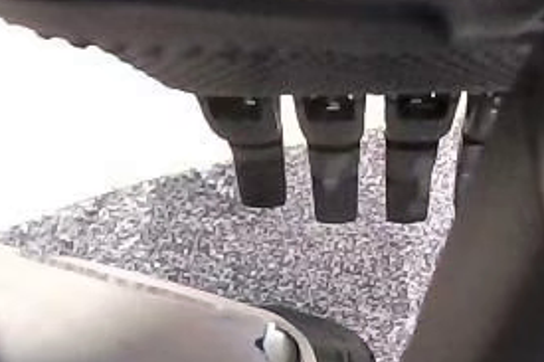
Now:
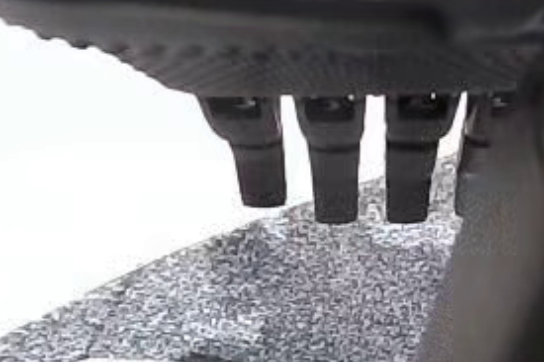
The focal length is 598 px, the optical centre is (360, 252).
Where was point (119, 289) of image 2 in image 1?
[92, 209]
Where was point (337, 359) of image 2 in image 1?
[303, 301]
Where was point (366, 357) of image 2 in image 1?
[332, 302]
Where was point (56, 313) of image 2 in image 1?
[25, 226]
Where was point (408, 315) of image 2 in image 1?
[377, 267]
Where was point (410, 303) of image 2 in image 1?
[380, 256]
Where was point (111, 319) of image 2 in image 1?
[82, 238]
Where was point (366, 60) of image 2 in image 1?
on the gripper
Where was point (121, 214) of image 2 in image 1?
[103, 133]
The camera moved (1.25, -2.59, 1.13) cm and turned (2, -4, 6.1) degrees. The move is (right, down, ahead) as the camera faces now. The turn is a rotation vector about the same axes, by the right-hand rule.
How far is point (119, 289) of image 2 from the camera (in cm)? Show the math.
Same point in image 1: (92, 209)
Lens distortion: small
Without the rotation = (92, 209) rotated by (-2, 4, -6.1) degrees = (139, 257)
Disparity in y = 257 - 289 = -32 px
Pixels from centre = 257 - 252 = 5 px
Depth = (focal length * move down - pixels from centre * move ahead) / disparity = (598 * (-2.59) - 5 * 1.13) / (-32) = (-1548.82 - 5.65) / (-32) = -1554.47 / (-32) = 48.6 cm
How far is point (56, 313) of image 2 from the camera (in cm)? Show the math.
Same point in image 1: (25, 226)
Lens distortion: small
Without the rotation = (25, 226) rotated by (-2, 4, -6.1) degrees = (78, 280)
Disparity in y = 280 - 313 = -33 px
Pixels from centre = 280 - 252 = 28 px
Depth = (focal length * move down - pixels from centre * move ahead) / disparity = (598 * (-2.59) - 28 * 1.13) / (-33) = (-1548.82 - 31.64) / (-33) = -1580.46 / (-33) = 47.9 cm
